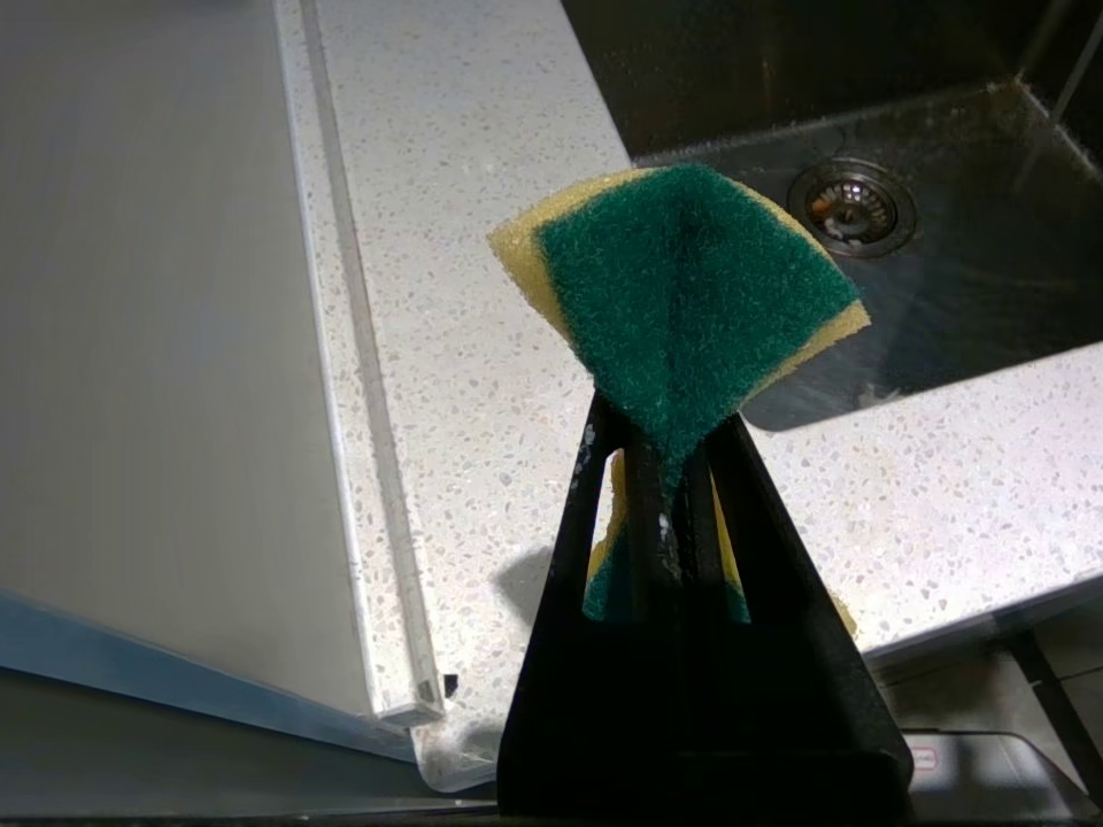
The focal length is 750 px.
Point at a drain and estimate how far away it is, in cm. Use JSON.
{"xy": [850, 205], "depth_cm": 69.8}
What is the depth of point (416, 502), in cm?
32.4
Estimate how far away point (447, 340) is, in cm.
36.0
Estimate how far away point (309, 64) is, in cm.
45.4
